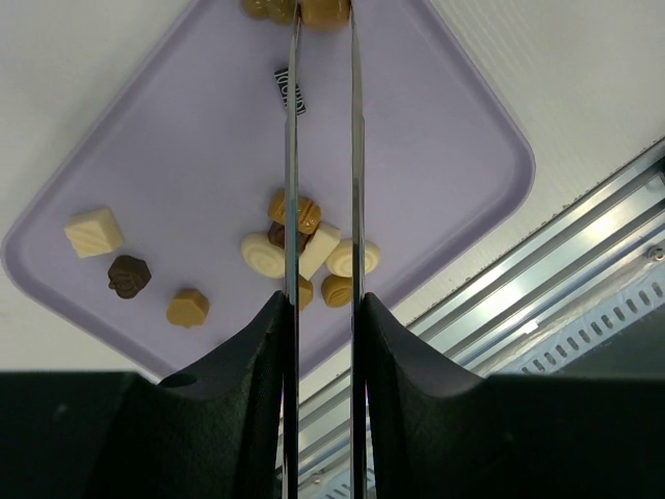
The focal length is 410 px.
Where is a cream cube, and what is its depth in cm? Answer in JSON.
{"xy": [94, 231], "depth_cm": 25.2}
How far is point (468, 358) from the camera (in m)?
0.340
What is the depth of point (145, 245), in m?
0.275
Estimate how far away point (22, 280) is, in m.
0.274
